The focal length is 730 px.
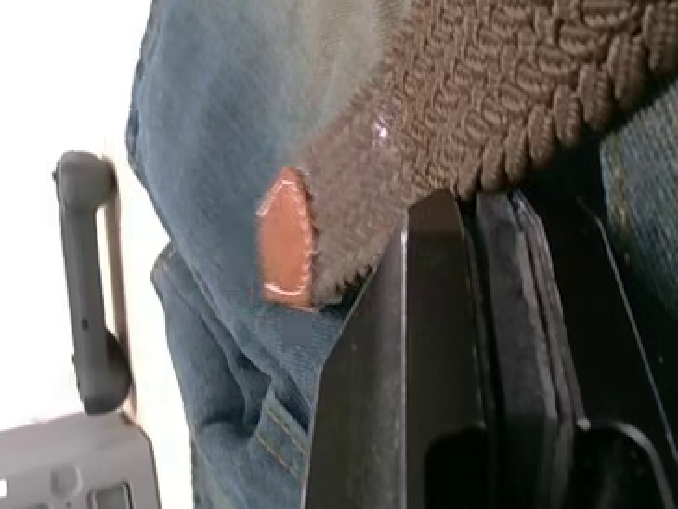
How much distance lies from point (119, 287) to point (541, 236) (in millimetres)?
493

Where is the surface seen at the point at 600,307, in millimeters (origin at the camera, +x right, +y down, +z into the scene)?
(24, 5, 65)

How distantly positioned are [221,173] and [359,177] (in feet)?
0.327

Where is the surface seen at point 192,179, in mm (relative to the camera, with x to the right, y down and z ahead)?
(-45, -24, 231)

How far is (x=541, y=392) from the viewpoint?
6.0 centimetres

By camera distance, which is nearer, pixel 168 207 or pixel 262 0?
pixel 262 0

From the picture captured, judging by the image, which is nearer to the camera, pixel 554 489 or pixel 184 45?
pixel 554 489

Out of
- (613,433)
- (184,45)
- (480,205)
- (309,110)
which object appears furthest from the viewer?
(184,45)

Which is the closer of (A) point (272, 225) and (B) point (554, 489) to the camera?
(B) point (554, 489)

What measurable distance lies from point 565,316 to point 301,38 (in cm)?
11.9

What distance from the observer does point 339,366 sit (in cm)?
6.9

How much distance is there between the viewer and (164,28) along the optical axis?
0.251 meters

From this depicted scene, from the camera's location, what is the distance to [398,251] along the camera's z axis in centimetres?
7.5

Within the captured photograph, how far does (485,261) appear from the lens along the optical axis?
7.5 cm

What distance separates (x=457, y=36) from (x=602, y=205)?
27 mm

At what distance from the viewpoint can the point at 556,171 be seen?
81 millimetres

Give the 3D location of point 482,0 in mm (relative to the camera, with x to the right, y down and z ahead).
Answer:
(16, -29, 78)

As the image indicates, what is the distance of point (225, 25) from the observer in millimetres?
209

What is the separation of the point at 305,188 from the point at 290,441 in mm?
80

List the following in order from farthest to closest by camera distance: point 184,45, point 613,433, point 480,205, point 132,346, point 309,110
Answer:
point 132,346 > point 184,45 > point 309,110 > point 480,205 > point 613,433

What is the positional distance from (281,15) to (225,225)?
64mm

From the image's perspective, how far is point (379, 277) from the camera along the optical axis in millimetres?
74

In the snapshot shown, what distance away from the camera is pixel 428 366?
62 mm
